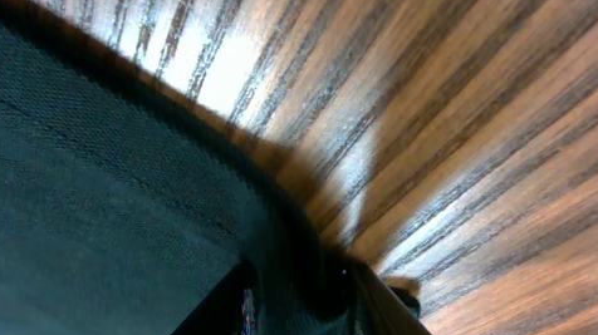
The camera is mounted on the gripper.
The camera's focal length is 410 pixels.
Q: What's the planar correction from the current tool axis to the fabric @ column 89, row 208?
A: Left 4.9 cm, then up 1.7 cm.
